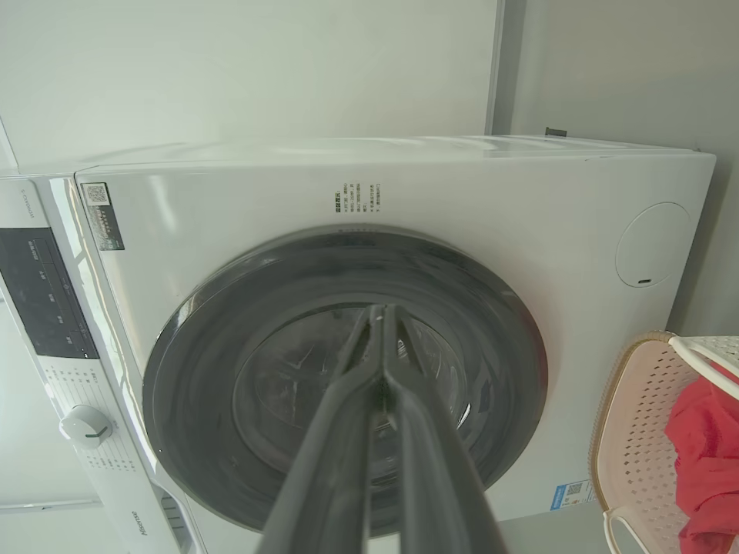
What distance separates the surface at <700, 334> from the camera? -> roughly 483 millimetres
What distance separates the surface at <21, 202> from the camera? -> roughly 440 millimetres
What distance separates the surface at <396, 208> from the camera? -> roughly 426 millimetres
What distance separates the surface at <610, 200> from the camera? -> roughly 443 millimetres
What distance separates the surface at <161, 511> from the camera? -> roughly 579 millimetres
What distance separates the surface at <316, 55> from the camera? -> roughly 970 millimetres
